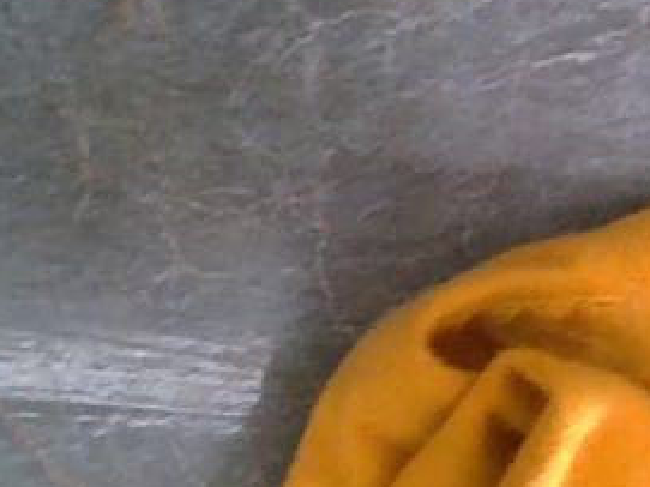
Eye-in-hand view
Along the camera's viewing axis, pixel [231, 277] is 12 cm out.
As the crow flies, pixel [231, 277] to pixel [221, 8] is 3 cm.
The depth of pixel [221, 8] is 11 cm.
The distance of pixel [214, 125] from pixel [444, 440] is about 5 cm.
From the look of it, pixel [214, 125] is 11 cm from the camera.
Pixel [485, 224] has a depth from the camera of 12 cm.
